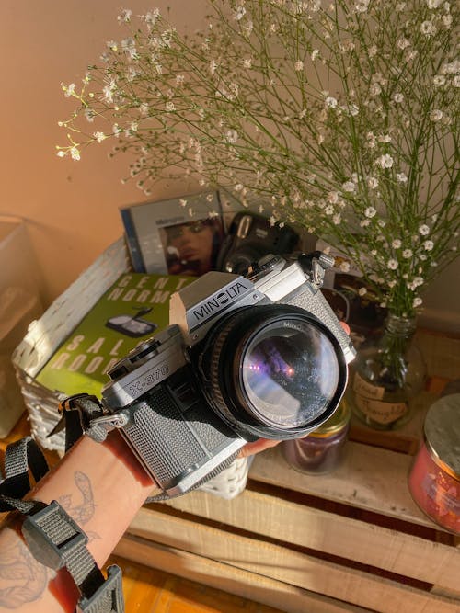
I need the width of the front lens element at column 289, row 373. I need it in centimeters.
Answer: 5.1 cm
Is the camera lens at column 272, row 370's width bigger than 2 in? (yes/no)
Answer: yes
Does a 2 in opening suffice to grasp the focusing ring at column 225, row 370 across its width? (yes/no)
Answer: no
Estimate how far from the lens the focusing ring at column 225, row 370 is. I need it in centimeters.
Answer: 33.6 cm
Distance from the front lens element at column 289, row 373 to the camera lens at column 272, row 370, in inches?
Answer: 0.3 in
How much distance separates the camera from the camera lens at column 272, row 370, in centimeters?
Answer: 35.6 cm
